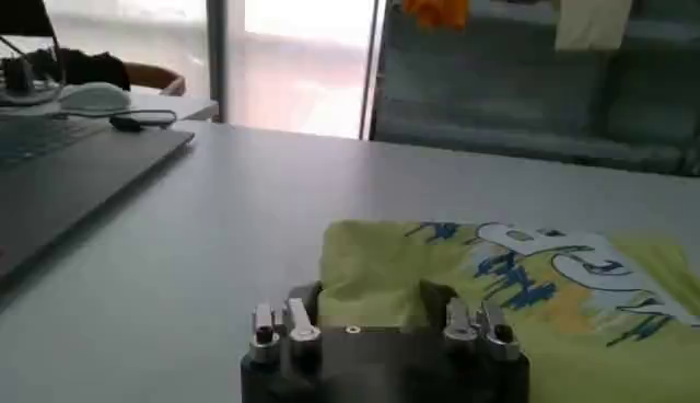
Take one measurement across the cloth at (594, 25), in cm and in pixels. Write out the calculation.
True size ~ 19.2 cm
Endpoints: (558, 25), (626, 25)
Size in pixels = 626 - 558 = 68 px
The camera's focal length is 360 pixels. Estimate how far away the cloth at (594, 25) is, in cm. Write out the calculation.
Depth = focal length * true size / size in pixels = 360 * 19.2 / 68 = 101.6 cm
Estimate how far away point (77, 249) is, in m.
0.243
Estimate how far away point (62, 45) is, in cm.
163.1
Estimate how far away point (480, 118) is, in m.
1.315
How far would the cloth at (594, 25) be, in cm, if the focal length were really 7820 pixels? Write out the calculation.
Depth = focal length * true size / size in pixels = 7820 * 19.2 / 68 = 2208.0 cm
